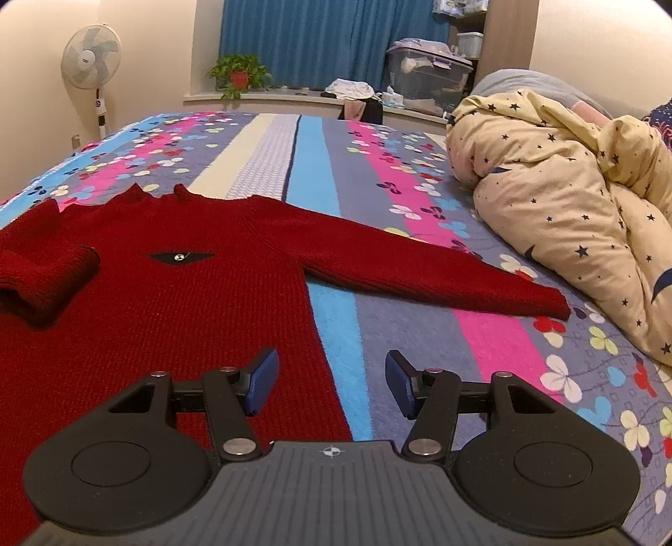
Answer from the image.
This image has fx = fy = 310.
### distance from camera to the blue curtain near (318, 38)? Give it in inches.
Approximately 76.0 in.

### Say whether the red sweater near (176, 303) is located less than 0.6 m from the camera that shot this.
Yes.

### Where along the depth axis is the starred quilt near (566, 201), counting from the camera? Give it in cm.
Approximately 44.3 cm.

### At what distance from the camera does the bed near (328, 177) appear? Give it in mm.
Approximately 699 mm.

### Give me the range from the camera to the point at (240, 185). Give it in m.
Approximately 0.597 m.

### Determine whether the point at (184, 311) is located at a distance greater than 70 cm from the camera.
No.

